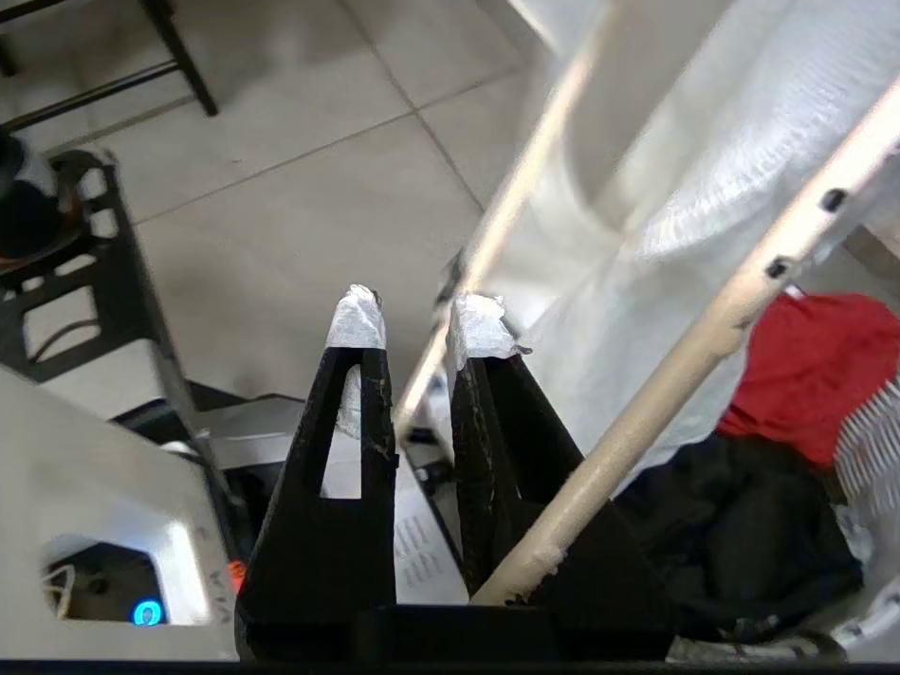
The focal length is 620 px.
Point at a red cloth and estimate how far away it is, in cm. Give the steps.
Location: (827, 337)
Edge pixels: (791, 444), (845, 294)
Size in pixels = √((845 - 791)² + (444 - 294)²) = 159 px
Real size ≈ 13.4 cm
Distance from the camera = focal length × real size / size in pixels = 620 × 13.4 / 159 = 52.3 cm
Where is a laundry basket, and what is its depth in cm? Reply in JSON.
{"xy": [886, 463], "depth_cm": 52.1}
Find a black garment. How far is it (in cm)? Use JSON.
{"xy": [725, 510], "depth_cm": 49.8}
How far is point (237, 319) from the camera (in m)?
1.025
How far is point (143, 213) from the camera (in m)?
1.158
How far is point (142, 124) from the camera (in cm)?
126.2
